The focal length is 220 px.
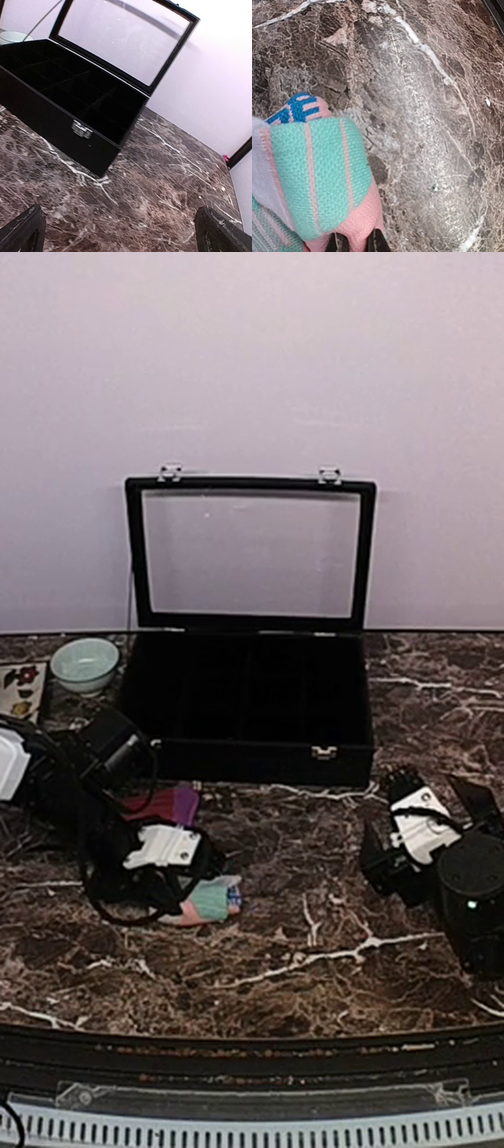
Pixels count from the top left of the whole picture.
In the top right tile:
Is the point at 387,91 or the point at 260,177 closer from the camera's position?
the point at 260,177

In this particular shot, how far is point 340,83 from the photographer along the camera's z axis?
12.7 centimetres

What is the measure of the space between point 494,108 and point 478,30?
0.199 feet

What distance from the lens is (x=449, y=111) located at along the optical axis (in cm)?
13.2

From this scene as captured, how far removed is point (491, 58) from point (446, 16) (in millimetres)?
45

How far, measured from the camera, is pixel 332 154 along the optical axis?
0.077 metres

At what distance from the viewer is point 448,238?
119 millimetres

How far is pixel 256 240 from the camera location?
87mm

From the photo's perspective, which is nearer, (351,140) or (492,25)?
(351,140)

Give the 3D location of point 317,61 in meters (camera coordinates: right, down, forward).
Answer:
(-0.036, -0.039, 0.128)

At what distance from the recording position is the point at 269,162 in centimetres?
7.4

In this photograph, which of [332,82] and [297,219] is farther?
[332,82]

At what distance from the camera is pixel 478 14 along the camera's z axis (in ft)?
0.489

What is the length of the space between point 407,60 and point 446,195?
0.086 m

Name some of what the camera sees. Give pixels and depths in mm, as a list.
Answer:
- salmon-pink sock [313, 179]: 74 mm

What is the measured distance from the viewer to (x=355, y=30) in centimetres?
13.4

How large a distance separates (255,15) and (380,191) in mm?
147

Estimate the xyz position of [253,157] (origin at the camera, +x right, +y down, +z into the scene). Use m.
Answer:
(-0.051, 0.013, 0.080)
